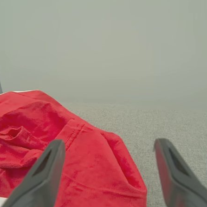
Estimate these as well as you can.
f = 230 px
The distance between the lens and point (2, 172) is 9.1 inches.
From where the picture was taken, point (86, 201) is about 7.8 inches away.
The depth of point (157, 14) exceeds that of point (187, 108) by 8.4 inches.
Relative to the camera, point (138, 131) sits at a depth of 14.6 inches.
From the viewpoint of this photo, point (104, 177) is 8.4 inches away.
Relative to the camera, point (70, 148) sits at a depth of 9.2 inches.
